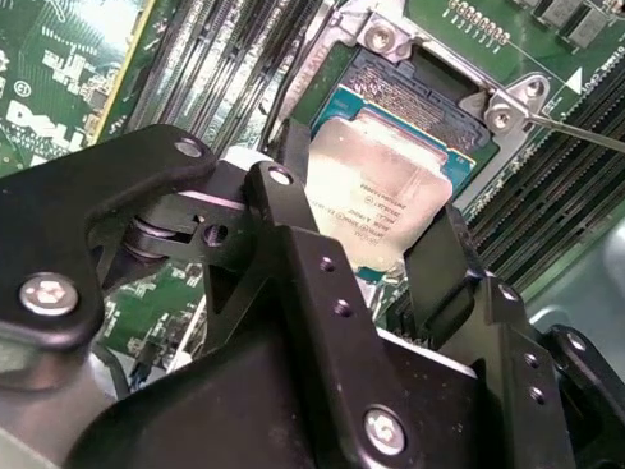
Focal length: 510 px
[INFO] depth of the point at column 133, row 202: 8.6 cm.
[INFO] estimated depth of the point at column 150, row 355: 23.3 cm.
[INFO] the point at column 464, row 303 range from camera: 11.9 cm.
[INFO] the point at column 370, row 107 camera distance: 13.8 cm.
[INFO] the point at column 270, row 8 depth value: 14.6 cm.
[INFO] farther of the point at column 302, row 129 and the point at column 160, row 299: The point at column 160, row 299.
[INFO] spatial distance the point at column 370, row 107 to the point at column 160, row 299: 12.8 cm.
